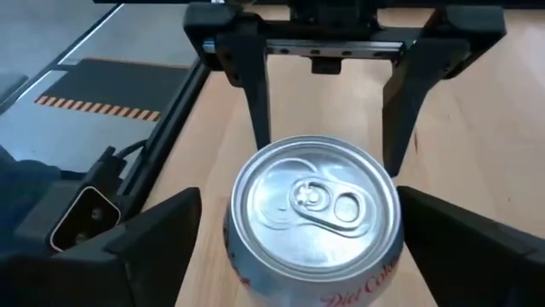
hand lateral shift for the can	right by 0.2 cm
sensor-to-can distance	8.5 cm
